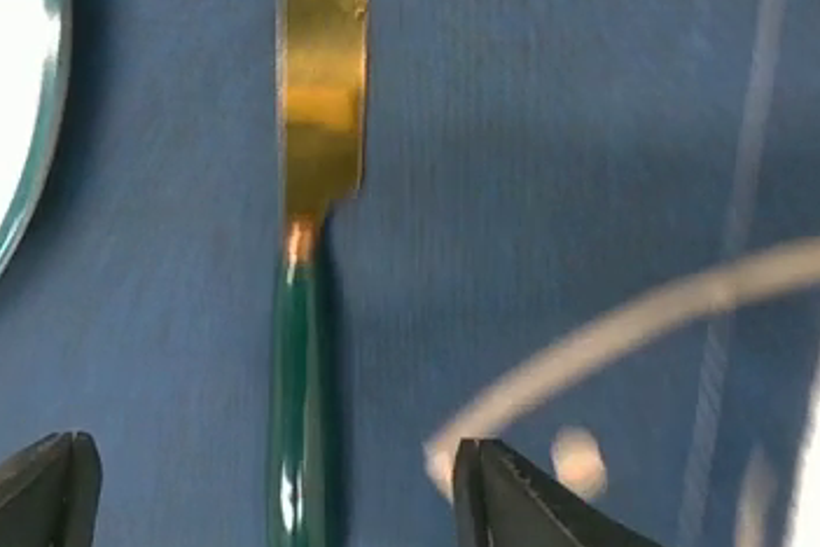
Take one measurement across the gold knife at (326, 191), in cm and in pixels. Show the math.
Physical size: about 1.5 cm
Edge pixels: (282, 190), (354, 192)
Size in the image = sqrt((354 - 282)^2 + (192 - 190)^2) = 72 px
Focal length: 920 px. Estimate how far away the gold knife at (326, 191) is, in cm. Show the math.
Distance from the camera = focal length * physical size / size in the image = 920 * 1.5 / 72 = 19.2 cm
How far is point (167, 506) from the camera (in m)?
0.220
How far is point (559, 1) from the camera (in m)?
0.161
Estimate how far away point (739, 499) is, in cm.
18.2
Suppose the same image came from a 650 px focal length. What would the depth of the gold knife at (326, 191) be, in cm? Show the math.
Distance from the camera = focal length * physical size / size in the image = 650 * 1.5 / 72 = 13.5 cm
